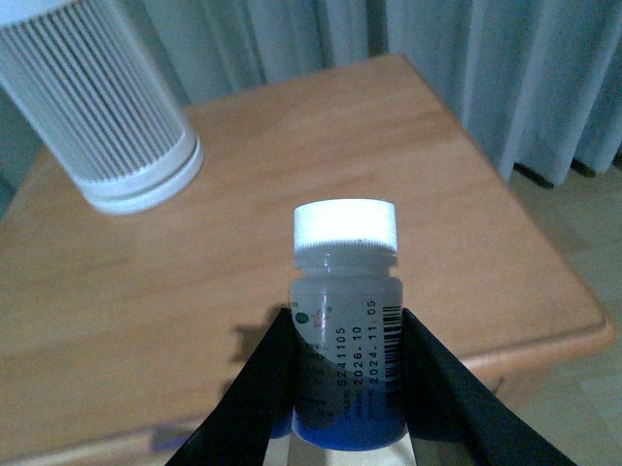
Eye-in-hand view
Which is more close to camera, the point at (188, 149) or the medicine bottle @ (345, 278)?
the medicine bottle @ (345, 278)
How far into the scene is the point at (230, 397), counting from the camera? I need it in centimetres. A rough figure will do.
7 centimetres
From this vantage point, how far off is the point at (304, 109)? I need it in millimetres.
429 millimetres
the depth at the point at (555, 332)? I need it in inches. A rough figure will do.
9 inches
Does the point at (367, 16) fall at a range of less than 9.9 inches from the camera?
no
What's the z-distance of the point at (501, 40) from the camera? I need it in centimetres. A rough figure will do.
68 centimetres
